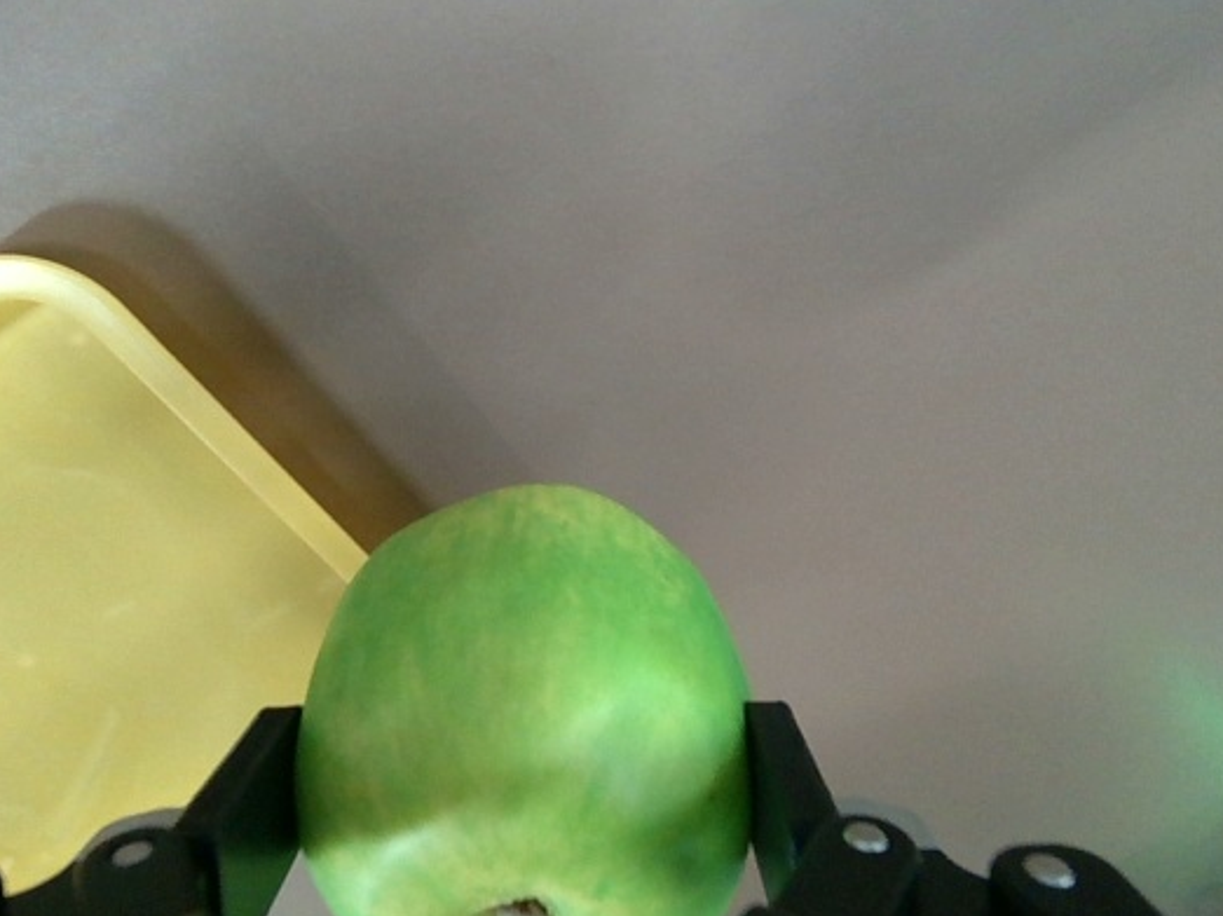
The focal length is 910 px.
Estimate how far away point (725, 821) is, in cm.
13.6
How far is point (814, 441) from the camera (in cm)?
35.7
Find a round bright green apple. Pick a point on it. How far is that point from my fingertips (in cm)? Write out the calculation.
Where the fingertips would meet: at (524, 734), depth ~ 16.4 cm
Round bright green apple: at (523, 788), depth ~ 12.4 cm
Ahead = object depth - fingertip depth = 12.4 - 16.4 = -4.0 cm
Right of the fingertips ~ 0.3 cm
Down from the fingertips ~ -0.7 cm
Total distance = sqrt(ahead**2 + right**2 + down**2) = sqrt((-4.0)**2 + 0.3**2 + (-0.7)**2) = 4.1 cm
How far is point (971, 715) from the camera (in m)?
0.445
